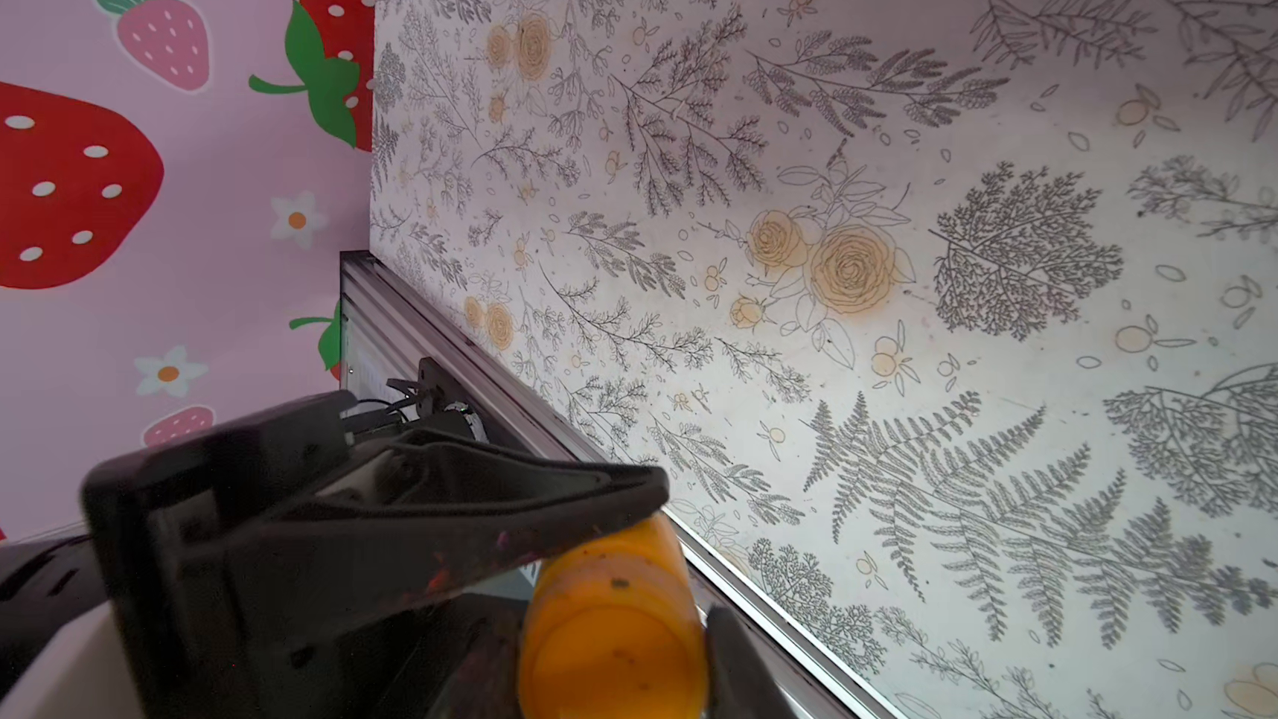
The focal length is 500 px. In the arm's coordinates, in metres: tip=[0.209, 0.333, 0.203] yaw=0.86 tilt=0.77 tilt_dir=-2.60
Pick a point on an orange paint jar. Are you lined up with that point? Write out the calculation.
Orange paint jar: at (613, 638)
Where the gripper would land, going straight down: (611, 644)
Error right in the picture ≈ 0.007 m
Error up in the picture ≈ 0.010 m
Picture right, in the arm's axes = (cos(yaw), sin(yaw)) = (cos(0.86), sin(0.86)) = (0.652, 0.758)
Picture up, in the arm's axes = (-sin(yaw), cos(yaw)) = (-0.758, 0.652)
Move = error right × picture right + error up × picture up = 0.007 × (0.652, 0.758) + 0.010 × (-0.758, 0.652) = (-0.003, 0.012) m
New position = tip + move = (0.209, 0.333) + (-0.003, 0.012) = (0.206, 0.345) m
Length of the move = √((-0.003)² + 0.012²) = 0.012 m
Lined up (within 0.02 m)? 0.012 < 0.02, so yes
